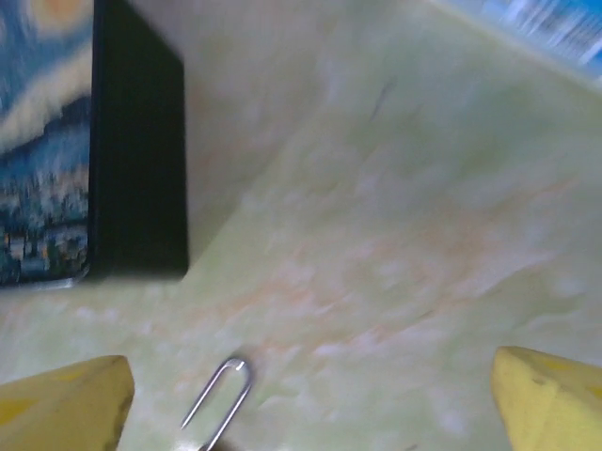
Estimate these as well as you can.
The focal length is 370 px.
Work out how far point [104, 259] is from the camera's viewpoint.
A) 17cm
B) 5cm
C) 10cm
A) 17cm
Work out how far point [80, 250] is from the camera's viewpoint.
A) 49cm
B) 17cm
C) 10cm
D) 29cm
B) 17cm
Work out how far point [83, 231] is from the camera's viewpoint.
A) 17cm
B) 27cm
A) 17cm
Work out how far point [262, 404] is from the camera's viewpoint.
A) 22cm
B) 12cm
A) 22cm
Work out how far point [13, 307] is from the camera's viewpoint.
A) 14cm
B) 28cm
B) 28cm
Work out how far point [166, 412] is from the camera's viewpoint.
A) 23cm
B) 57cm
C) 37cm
A) 23cm
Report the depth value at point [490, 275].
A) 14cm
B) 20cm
B) 20cm
